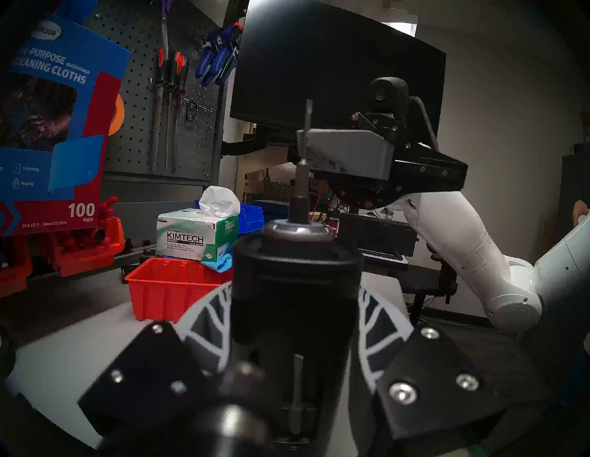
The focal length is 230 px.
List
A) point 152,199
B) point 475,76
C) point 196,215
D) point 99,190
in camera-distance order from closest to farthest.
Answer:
point 99,190 → point 196,215 → point 152,199 → point 475,76

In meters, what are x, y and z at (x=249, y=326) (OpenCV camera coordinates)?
(-0.019, 0.041, 0.092)

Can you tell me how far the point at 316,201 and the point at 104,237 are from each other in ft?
3.54

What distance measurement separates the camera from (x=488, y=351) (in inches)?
66.38

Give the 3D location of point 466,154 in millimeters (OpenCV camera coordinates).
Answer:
(1693, -741, 1977)

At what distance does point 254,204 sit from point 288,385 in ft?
3.09

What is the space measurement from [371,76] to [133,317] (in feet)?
2.48

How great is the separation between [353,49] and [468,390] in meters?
0.72

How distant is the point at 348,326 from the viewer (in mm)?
96

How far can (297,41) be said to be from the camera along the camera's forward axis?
0.50m

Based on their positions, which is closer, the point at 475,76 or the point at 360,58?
the point at 360,58

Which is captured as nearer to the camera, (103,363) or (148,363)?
(148,363)

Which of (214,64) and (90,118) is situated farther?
(214,64)

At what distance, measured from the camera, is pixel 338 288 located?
9.1 cm

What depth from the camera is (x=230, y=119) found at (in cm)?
88.7

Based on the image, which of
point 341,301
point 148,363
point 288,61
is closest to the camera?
point 148,363

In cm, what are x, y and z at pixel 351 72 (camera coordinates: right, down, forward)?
(15.0, -41.2, 54.3)

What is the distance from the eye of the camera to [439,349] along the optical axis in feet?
0.22

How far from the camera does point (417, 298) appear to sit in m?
1.45

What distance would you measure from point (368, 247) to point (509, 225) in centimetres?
211.5

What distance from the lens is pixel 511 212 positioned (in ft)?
6.25

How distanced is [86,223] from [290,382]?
31.0 cm

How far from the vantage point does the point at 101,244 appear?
0.913 feet
